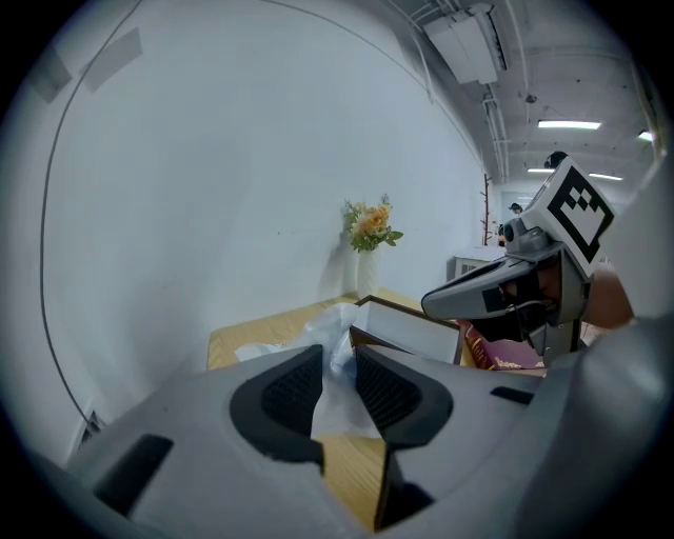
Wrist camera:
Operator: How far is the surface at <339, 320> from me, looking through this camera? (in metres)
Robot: Estimated at 0.117 m.
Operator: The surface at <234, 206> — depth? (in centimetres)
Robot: Roughly 32.3 cm.
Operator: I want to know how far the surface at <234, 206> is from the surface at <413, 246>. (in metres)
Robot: Roughly 0.792 m.
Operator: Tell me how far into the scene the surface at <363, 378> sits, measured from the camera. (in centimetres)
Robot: Its depth is about 9.4 cm.
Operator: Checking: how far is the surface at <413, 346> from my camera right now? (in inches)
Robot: The camera is 11.1 in from the surface at <413, 346>.
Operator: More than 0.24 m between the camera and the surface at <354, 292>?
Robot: Yep.
